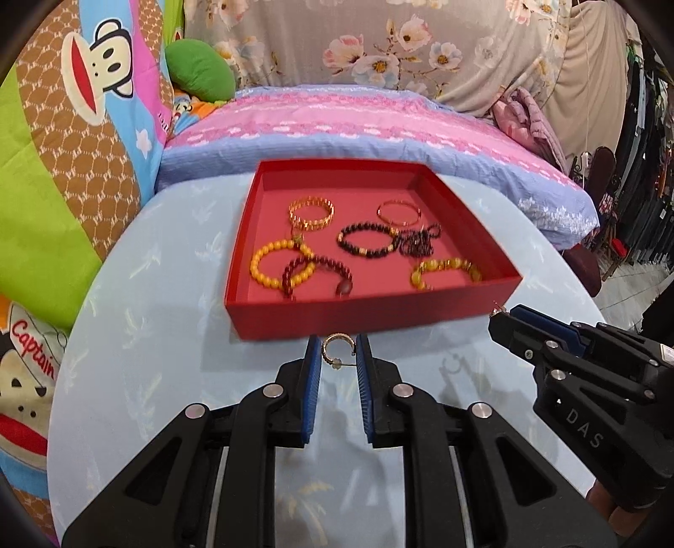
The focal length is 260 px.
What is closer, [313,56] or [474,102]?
[313,56]

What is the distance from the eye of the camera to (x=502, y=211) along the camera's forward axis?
0.370 metres

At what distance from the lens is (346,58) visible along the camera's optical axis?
2.796 feet

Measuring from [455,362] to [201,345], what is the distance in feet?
0.677

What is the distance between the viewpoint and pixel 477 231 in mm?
247

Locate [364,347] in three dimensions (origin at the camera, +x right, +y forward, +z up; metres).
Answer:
(0.012, 0.108, -0.031)

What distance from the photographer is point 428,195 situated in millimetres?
345

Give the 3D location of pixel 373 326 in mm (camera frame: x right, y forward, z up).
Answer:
(27, 193, -40)

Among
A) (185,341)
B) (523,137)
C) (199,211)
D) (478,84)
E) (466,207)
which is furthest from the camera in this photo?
(478,84)

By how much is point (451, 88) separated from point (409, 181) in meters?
1.051

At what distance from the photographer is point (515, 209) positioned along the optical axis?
0.388 metres

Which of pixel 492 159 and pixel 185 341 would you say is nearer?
pixel 185 341

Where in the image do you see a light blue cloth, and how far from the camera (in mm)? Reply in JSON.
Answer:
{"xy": [147, 379], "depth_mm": 153}

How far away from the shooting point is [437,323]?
21.1 cm

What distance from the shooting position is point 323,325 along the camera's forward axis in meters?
0.182

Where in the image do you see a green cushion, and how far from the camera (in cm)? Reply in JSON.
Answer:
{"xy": [200, 71], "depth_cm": 56.8}

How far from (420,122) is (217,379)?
79.9cm

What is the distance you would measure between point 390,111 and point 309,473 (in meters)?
0.912

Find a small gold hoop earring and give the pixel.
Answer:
[334,345]

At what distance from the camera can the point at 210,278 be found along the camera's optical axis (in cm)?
23.3

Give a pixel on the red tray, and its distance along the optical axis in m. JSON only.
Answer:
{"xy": [337, 314], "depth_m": 0.174}
